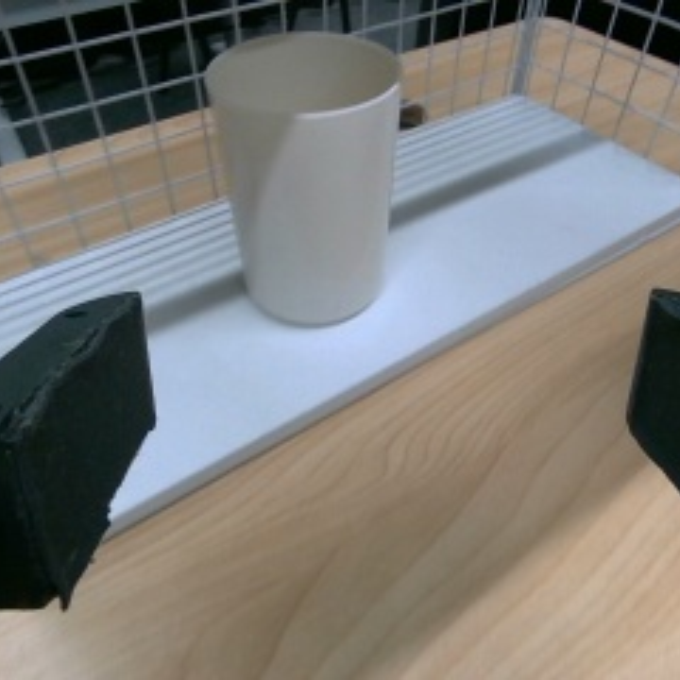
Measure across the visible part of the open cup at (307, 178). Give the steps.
Actual span ≈ 6.5 cm
Edges: (225, 178), (392, 178)
Span in the image = 392 - 225 = 167 px
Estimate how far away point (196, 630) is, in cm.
20.3
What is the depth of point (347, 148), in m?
0.214
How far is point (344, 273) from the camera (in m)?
0.256
